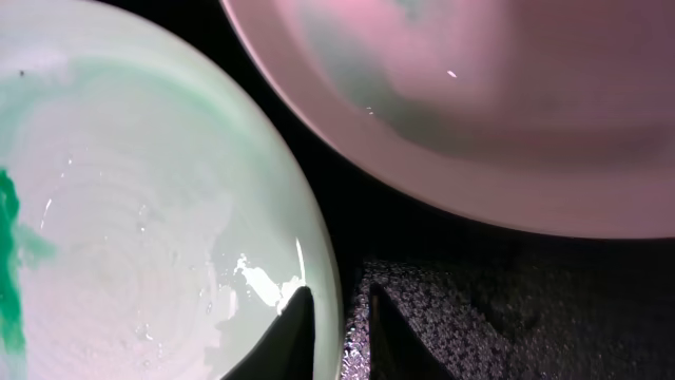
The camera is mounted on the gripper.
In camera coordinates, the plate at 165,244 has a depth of 12.4 centimetres.
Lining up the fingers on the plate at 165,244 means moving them 6.1 centimetres left and 0.1 centimetres up.
